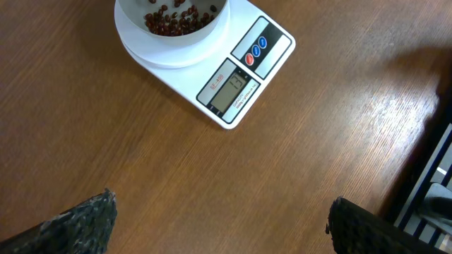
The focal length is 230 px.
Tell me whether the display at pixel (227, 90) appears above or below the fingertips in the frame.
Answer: above
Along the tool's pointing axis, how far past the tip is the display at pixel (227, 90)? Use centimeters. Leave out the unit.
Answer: 21
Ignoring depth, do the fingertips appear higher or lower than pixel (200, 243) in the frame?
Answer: higher
